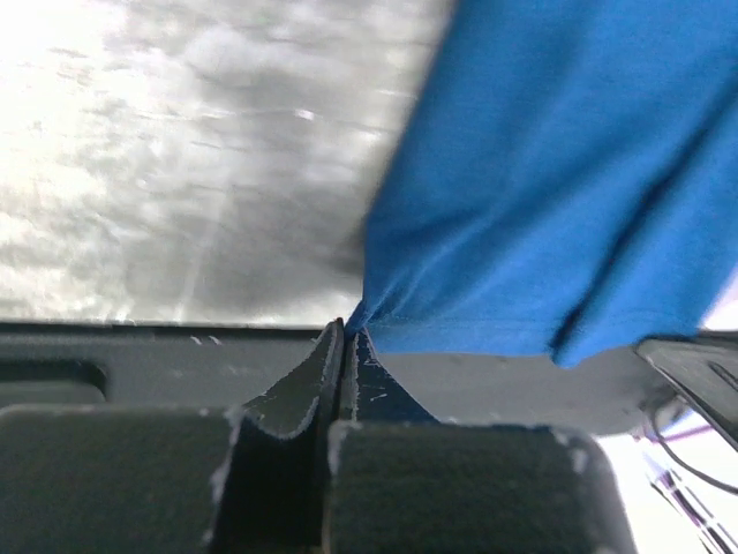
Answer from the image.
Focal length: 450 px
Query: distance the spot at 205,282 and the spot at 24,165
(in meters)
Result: 0.057
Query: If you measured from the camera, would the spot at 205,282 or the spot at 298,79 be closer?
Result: spot at 298,79
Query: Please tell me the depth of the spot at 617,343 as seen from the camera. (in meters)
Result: 0.258
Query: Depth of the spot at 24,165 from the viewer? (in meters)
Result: 0.106
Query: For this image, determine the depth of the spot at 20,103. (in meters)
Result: 0.098
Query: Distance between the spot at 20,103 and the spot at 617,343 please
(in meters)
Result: 0.282
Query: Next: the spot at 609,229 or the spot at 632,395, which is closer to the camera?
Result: spot at 609,229
